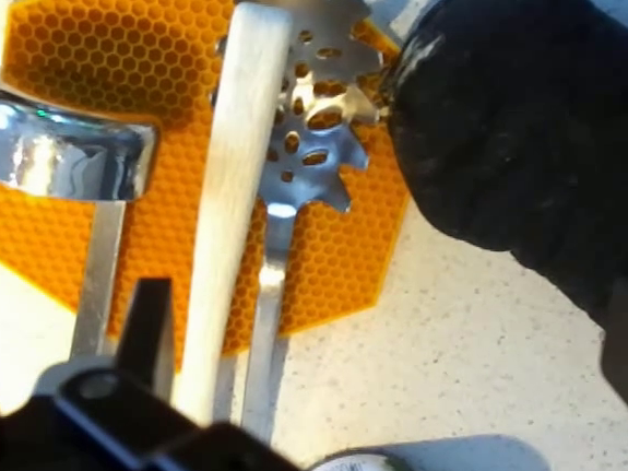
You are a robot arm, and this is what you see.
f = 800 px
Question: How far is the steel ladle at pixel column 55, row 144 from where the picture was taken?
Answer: It's about 23.1cm away.

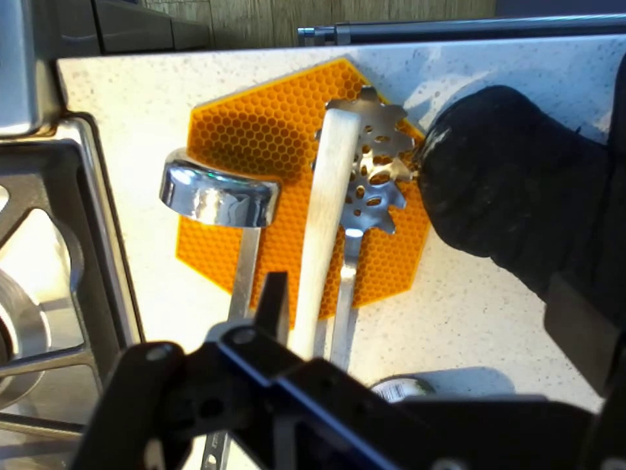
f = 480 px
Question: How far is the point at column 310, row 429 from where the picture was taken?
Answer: It's about 8.9cm away.

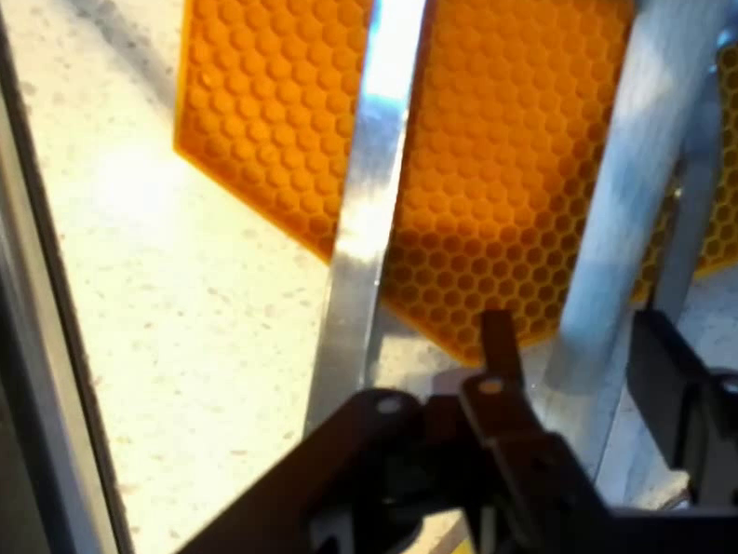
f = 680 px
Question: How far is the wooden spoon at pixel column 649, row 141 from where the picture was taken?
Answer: It's about 13.8cm away.

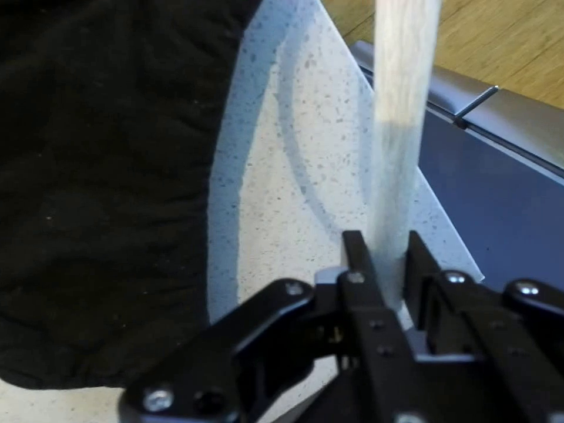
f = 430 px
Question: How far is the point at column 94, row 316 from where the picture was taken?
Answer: It's about 26.3cm away.

